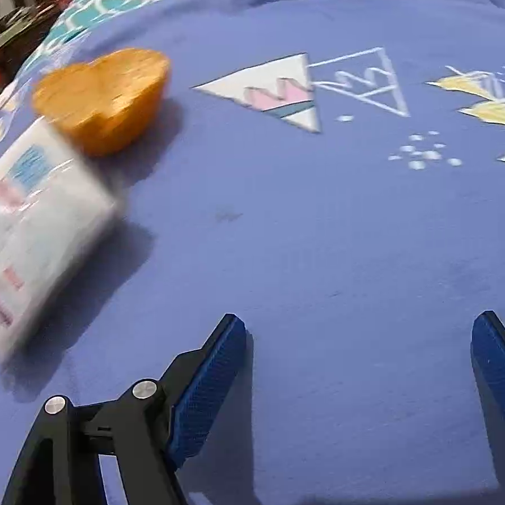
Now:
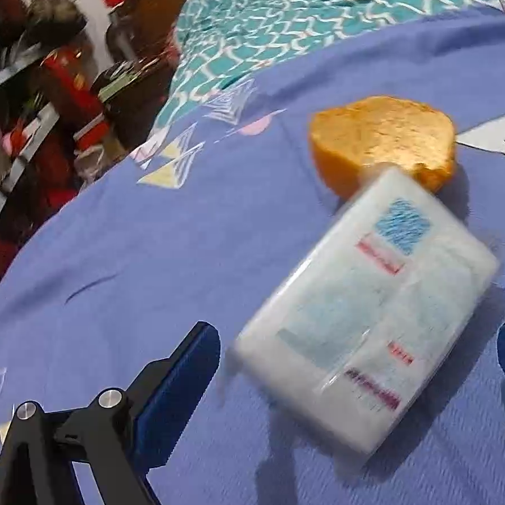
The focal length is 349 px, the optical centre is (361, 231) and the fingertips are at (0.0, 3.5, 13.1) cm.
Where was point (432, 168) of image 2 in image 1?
[108, 117]
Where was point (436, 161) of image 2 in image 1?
[115, 110]
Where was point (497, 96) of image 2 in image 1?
[276, 43]
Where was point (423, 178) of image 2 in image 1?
[97, 126]
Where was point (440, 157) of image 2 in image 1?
[122, 106]
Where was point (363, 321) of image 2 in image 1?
out of view
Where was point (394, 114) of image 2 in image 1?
[138, 64]
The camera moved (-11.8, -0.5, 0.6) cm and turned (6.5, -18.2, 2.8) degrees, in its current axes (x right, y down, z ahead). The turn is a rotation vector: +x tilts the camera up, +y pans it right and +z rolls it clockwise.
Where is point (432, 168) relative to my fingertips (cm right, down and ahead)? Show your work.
Same point in image 1: (108, 117)
Lens distortion: too large to triangulate
Estimated depth: about 17.3 cm
Right of the camera = (x - centre x) * depth / focal length = (432 - 361) * 17.3 / 349 = 3.5 cm
Down from the camera = (y - centre y) * depth / focal length = (168 - 231) * 17.3 / 349 = -3.1 cm
From the fingertips = (right, down, depth) - fingertips = (3.5, -3.1, 17.3) - (0.0, 3.5, 13.1) = (3.5, -6.6, 4.2) cm
If I closed now, would that point be between the fingertips? no
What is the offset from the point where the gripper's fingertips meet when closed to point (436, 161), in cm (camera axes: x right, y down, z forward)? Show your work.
Same point in image 1: (115, 110)
Lens distortion: too large to triangulate
Estimated depth: about 17.6 cm
Right of the camera = (x - centre x) * depth / focal length = (436 - 361) * 17.6 / 349 = 3.8 cm
Down from the camera = (y - centre y) * depth / focal length = (161 - 231) * 17.6 / 349 = -3.5 cm
From the fingertips = (right, down, depth) - fingertips = (3.8, -3.5, 17.6) - (0.0, 3.5, 13.1) = (3.8, -7.0, 4.5) cm
If I closed now, would that point be between the fingertips? no
